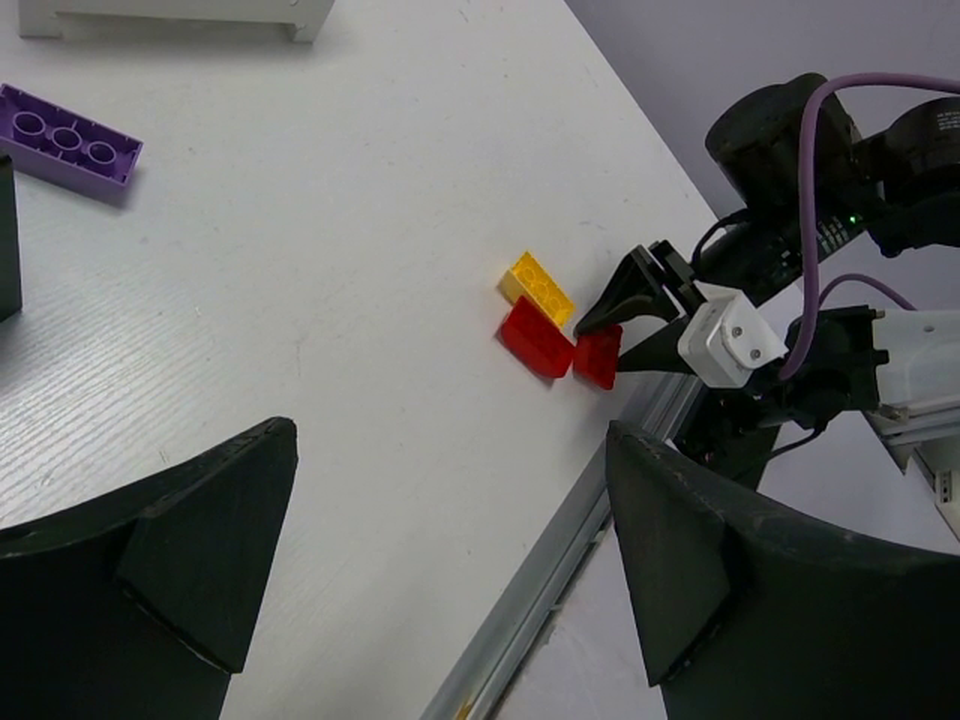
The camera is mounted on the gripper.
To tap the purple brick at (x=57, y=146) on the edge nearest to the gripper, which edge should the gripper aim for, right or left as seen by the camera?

right

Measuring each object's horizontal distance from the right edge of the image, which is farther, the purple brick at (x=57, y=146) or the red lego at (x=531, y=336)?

the purple brick

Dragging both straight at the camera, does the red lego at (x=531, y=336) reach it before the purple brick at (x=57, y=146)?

no

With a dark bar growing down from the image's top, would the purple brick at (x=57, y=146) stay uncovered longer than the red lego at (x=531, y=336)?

no

